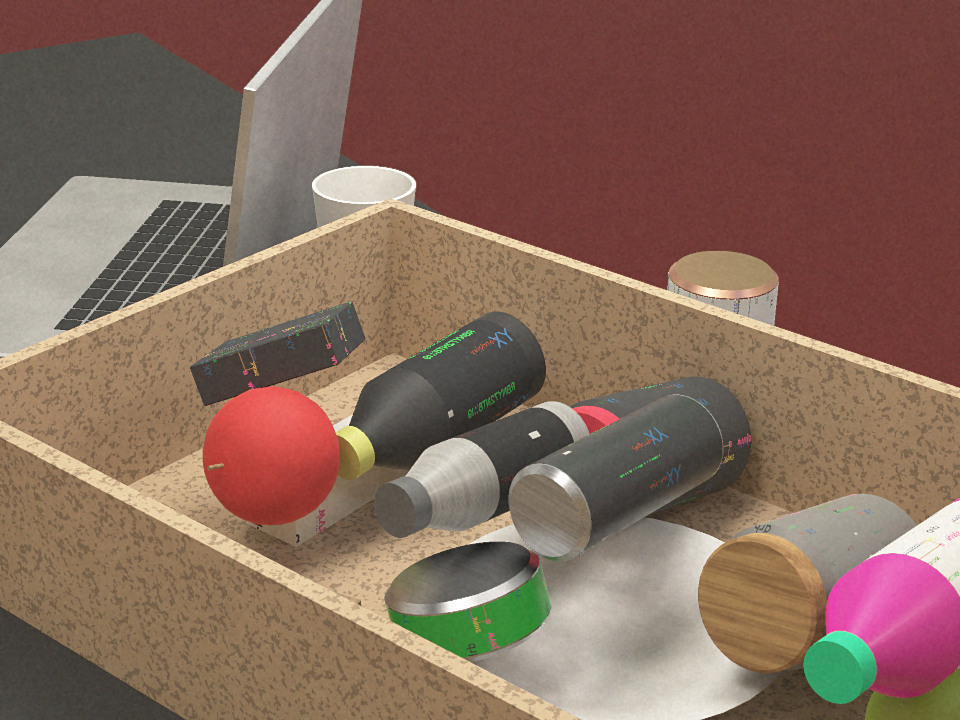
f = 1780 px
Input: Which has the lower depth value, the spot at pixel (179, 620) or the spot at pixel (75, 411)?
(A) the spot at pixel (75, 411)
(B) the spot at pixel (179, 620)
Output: B
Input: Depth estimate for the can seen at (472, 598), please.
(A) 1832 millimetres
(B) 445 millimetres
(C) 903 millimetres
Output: C
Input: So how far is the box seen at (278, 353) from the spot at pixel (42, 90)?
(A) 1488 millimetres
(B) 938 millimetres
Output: B
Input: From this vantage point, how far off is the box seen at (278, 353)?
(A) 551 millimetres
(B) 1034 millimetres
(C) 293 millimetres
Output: B
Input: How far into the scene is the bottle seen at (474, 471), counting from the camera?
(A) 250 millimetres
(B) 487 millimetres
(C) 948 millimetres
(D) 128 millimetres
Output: C
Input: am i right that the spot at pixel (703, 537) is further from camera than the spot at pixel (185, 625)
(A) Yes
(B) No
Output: A
